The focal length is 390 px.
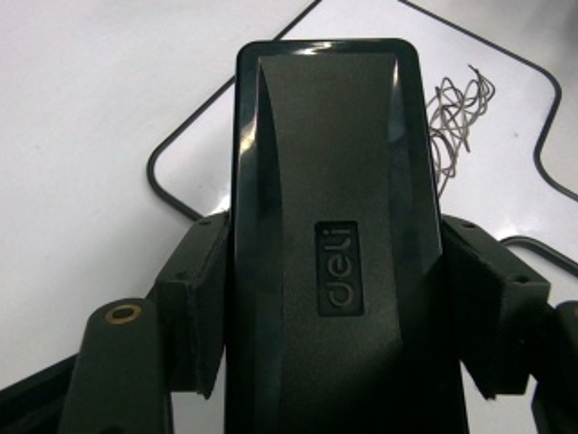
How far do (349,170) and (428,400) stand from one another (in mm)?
48

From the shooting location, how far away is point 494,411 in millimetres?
155

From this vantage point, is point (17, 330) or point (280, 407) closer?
point (280, 407)

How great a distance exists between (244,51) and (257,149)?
0.026m

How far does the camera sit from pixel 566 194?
20.2cm

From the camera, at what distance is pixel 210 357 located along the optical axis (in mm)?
72

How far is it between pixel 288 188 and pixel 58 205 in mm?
142

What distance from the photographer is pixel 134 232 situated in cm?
17.8

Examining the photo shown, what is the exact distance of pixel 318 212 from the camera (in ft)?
0.271

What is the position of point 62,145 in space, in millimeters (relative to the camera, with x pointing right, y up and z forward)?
(-111, 35, 195)

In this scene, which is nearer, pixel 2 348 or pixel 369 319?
pixel 369 319

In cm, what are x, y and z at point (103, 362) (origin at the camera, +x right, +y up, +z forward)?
(-2.5, -2.0, 5.3)

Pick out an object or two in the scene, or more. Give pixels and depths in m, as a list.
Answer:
- eraser (335, 170): 0.085 m

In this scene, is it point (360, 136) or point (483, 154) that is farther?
point (483, 154)

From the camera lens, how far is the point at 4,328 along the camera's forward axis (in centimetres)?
15.6

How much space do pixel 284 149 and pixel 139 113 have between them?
0.149 m

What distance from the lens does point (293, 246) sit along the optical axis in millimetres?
81

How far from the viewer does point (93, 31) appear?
23.1 cm
